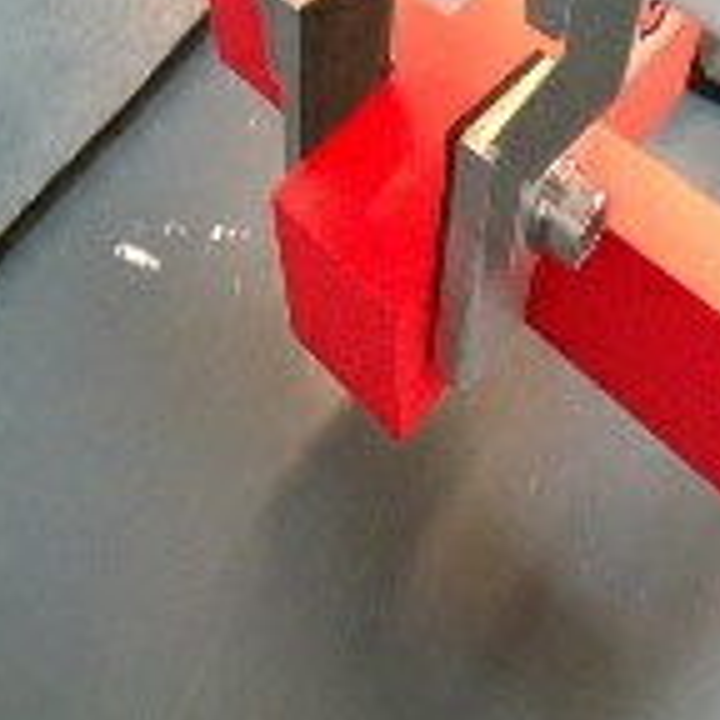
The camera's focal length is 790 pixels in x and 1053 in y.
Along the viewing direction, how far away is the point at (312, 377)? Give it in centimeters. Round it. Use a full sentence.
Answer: The z-distance from the camera to the point at (312, 377) is 24 cm.
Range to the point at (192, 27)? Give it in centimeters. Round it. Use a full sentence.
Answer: From where the picture was taken, the point at (192, 27) is about 31 cm away.
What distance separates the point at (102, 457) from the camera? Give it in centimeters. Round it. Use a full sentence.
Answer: The camera sees the point at (102, 457) at a depth of 23 cm.
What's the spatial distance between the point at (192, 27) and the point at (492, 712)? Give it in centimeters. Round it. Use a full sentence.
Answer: The distance of the point at (192, 27) from the point at (492, 712) is about 23 cm.
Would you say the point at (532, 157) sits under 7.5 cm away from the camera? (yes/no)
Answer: no
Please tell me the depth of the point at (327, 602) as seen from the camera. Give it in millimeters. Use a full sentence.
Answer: The point at (327, 602) has a depth from the camera of 204 mm.
